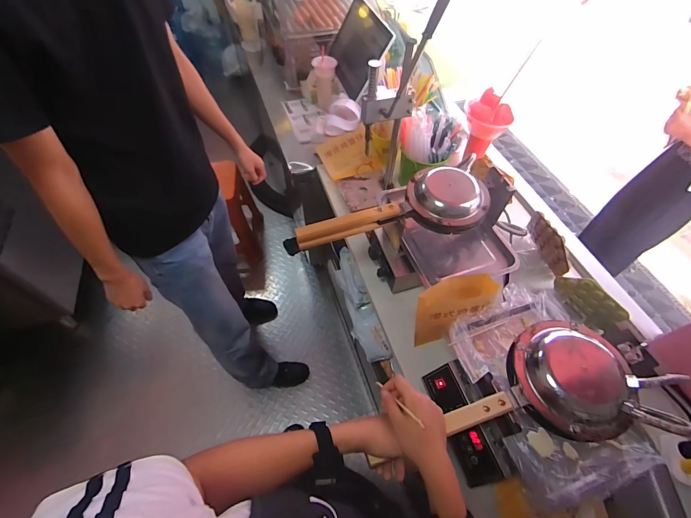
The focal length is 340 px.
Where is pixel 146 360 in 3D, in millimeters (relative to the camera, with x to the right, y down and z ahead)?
(-954, 487, 1613)

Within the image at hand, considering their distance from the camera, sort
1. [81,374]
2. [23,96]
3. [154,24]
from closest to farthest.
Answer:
[23,96]
[154,24]
[81,374]

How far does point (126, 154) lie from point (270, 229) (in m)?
1.35

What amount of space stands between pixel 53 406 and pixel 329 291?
1326mm

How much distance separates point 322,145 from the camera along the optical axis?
1163mm

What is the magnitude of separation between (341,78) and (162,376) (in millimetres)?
1551

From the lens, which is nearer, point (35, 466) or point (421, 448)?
point (421, 448)

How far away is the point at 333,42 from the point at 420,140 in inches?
29.39

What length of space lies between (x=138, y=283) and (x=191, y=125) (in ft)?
1.32

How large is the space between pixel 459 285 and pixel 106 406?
1.65m

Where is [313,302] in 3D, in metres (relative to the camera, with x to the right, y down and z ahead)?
(-0.163, 0.225, 1.729)

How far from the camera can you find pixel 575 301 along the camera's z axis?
831 mm

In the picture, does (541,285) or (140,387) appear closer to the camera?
(541,285)

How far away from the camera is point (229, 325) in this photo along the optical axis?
1.05 meters

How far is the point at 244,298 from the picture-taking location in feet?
5.31

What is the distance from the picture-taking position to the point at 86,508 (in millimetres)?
220

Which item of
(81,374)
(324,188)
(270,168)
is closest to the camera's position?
(324,188)

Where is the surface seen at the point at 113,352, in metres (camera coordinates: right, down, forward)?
(-1.113, 0.446, 1.614)

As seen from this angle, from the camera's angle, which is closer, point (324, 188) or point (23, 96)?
point (23, 96)

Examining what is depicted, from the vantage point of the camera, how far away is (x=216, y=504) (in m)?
0.37

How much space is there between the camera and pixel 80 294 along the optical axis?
5.216 ft

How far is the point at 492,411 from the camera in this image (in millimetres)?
523

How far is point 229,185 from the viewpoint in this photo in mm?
1547
